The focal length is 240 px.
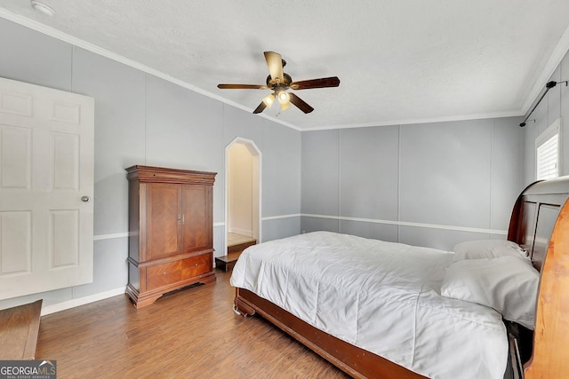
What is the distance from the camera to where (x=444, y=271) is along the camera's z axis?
1.80m

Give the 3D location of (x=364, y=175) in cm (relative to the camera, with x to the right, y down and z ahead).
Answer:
(170, -30, 496)

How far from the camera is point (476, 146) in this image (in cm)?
407

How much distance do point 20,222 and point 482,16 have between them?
4.36 meters

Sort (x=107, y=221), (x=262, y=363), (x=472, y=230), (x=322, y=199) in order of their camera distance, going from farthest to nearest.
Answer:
(x=322, y=199) → (x=472, y=230) → (x=107, y=221) → (x=262, y=363)

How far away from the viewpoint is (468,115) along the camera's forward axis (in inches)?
162

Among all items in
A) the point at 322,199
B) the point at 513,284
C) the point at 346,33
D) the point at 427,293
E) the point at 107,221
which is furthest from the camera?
the point at 322,199

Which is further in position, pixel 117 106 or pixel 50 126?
pixel 117 106

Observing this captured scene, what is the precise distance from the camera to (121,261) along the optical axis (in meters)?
2.82

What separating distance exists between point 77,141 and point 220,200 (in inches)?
76.1

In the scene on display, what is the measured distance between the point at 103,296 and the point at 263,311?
6.33 feet

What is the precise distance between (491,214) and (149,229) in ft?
17.0

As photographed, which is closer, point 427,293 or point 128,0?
point 427,293

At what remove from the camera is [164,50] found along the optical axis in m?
2.58

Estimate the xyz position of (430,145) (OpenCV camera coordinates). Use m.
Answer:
(2.73, -0.83, 4.39)

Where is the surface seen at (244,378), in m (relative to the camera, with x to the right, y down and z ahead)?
(-0.28, 1.32, 1.64)

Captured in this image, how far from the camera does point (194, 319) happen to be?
7.75 feet

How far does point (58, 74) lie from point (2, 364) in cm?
252

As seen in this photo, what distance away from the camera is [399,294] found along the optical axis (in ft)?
4.78

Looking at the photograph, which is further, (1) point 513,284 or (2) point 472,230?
(2) point 472,230

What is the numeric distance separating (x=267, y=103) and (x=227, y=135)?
1.43 metres

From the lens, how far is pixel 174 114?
3.31 m

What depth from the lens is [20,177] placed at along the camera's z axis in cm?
213
